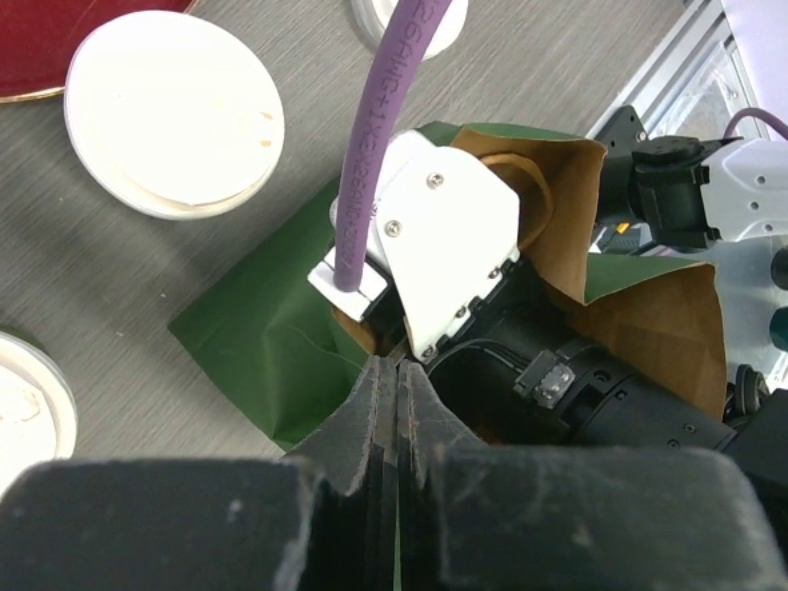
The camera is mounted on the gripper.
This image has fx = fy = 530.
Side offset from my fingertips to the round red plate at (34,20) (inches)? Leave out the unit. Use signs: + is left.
7.8
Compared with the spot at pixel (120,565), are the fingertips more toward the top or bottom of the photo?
top
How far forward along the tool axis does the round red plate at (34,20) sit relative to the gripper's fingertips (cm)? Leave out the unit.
21.8
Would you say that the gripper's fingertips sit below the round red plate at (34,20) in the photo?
yes
